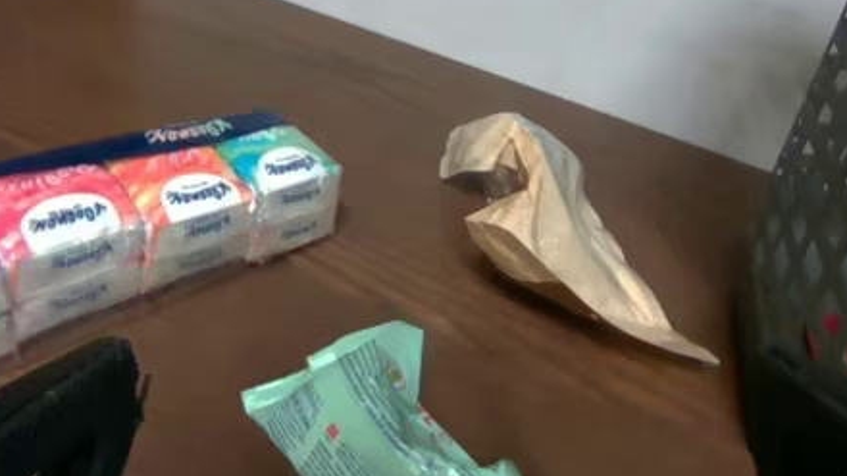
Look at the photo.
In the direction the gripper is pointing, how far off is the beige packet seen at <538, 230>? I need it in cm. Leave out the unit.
22

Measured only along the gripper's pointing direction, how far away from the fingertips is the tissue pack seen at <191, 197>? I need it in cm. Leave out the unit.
18

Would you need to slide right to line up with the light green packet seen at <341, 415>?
No

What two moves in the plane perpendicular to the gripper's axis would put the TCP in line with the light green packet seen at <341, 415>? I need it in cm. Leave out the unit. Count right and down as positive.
[-4, 12]

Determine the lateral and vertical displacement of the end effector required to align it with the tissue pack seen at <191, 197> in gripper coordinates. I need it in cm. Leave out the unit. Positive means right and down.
[-12, 8]

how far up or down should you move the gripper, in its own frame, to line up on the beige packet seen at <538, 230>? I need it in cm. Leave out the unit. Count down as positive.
12

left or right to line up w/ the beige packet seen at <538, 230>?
right

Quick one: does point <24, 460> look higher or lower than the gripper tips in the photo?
Lower

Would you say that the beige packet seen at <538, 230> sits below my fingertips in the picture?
No

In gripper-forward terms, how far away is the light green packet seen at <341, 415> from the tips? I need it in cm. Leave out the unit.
10

